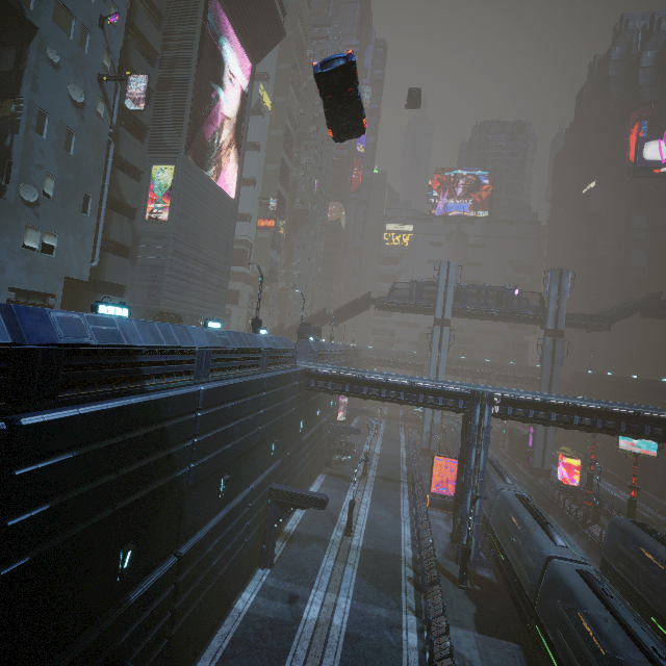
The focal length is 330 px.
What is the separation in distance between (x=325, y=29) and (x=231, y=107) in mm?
63177

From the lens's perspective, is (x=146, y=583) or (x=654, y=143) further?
(x=654, y=143)

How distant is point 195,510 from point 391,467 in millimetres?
31359

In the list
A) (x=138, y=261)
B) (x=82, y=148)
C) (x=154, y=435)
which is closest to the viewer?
(x=154, y=435)

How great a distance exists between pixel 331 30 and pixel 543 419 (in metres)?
92.6

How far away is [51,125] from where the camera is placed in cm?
1789

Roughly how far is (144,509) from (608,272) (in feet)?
314

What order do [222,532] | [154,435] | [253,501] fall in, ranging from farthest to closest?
1. [253,501]
2. [222,532]
3. [154,435]

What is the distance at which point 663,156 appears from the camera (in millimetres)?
52344

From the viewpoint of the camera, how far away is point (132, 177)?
25734 millimetres

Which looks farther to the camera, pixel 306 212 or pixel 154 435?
pixel 306 212

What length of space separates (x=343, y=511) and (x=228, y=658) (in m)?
14.9

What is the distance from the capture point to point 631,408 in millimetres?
21312

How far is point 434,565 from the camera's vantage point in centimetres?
2123

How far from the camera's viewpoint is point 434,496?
102 ft

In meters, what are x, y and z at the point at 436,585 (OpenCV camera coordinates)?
(6.06, 14.77, 19.48)

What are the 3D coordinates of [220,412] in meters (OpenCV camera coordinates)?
(-4.59, 3.24, 13.55)

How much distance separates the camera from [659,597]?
19.7 m

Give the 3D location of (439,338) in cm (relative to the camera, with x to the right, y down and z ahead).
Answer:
(1478, 79, 4616)

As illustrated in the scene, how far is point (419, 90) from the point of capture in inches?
1758

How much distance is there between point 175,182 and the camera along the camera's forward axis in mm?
25609

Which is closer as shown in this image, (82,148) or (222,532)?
(222,532)

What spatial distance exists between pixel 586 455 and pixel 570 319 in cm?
2004
